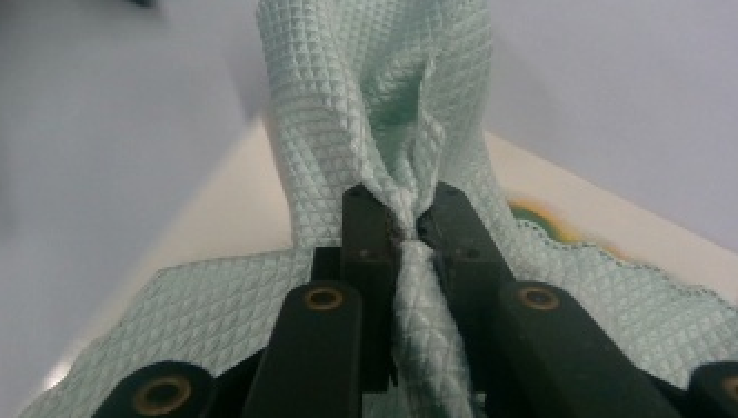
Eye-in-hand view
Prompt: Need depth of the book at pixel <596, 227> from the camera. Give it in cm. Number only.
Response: 11.6

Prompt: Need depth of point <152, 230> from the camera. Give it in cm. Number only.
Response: 13.5

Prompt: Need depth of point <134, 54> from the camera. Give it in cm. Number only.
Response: 16.0

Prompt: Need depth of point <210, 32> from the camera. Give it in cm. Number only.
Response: 16.4

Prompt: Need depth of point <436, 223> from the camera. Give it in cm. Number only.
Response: 8.6

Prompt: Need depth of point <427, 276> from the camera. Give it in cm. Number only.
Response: 8.2

